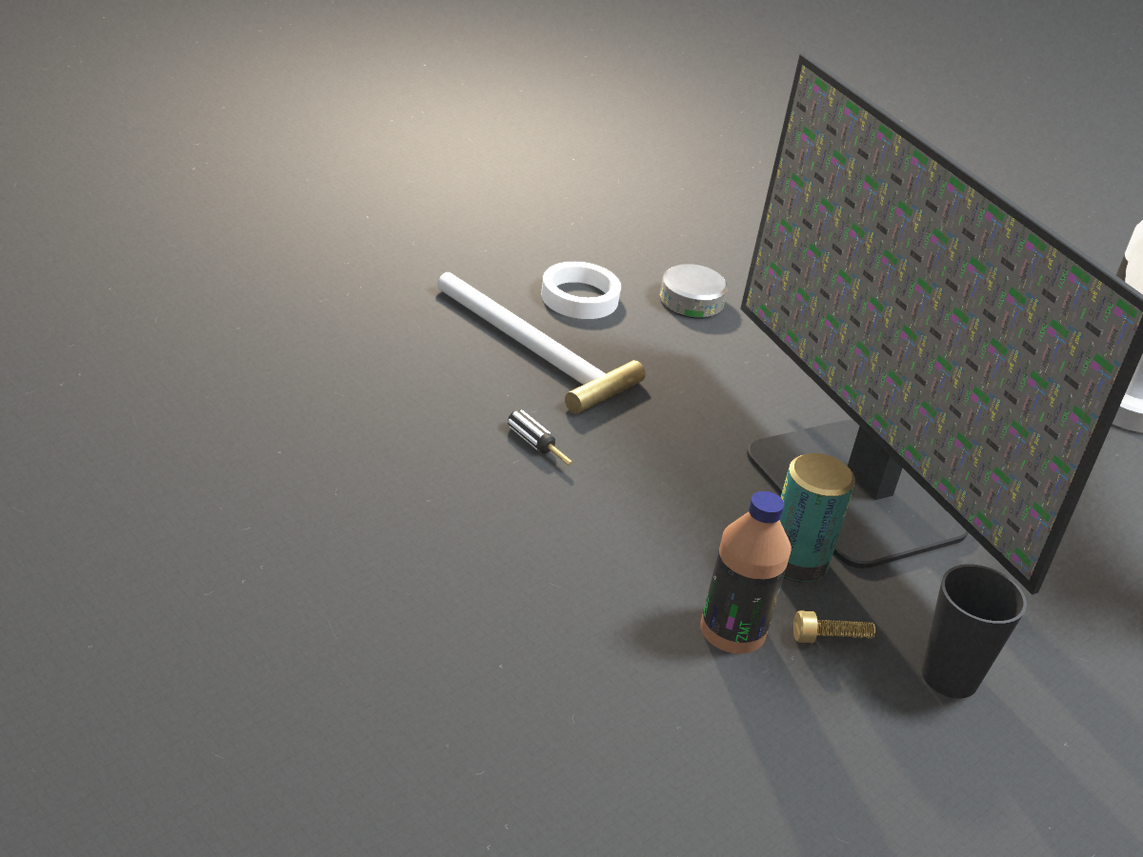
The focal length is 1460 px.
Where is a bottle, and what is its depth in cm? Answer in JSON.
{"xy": [747, 577], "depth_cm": 133.4}
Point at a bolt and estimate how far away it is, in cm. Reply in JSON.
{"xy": [828, 627], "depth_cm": 140.8}
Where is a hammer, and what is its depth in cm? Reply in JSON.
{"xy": [548, 348], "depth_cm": 173.1}
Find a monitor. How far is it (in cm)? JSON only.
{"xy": [932, 337], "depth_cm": 144.8}
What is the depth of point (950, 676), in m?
1.364
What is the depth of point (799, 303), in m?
1.635
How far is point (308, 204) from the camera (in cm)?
197.7
